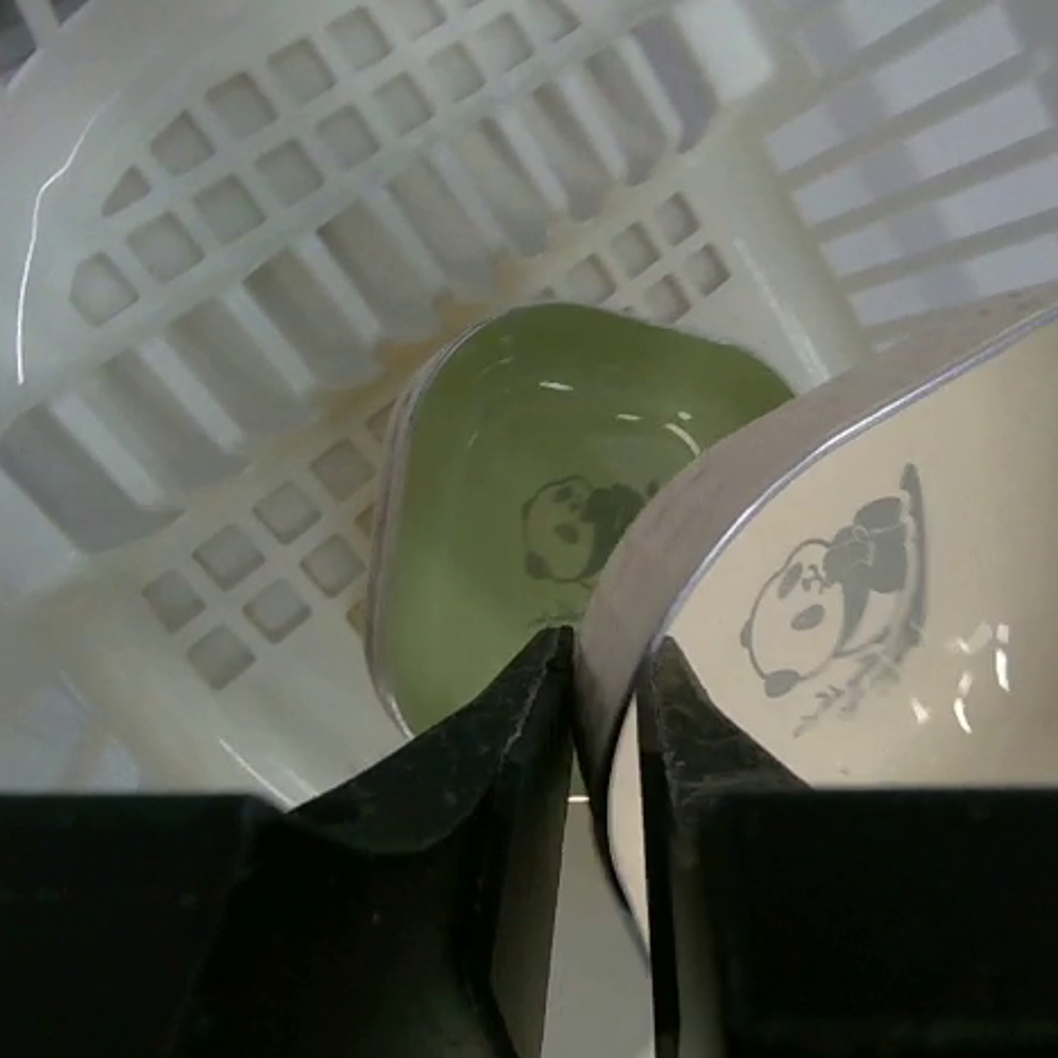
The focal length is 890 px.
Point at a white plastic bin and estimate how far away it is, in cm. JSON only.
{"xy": [134, 250], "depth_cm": 25.1}
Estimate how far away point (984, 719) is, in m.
0.22
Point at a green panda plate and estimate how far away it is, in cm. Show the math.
Location: (497, 499)
Edge pixels: (364, 634), (662, 327)
Apparent size = √((662 − 364)² + (634 − 327)²) = 428 px
Real size ≈ 13.4 cm
Distance = focal length × real size ÷ apparent size = 890 × 13.4 ÷ 428 = 27.9 cm
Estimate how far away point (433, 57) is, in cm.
28.3
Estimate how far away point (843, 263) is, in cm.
33.0
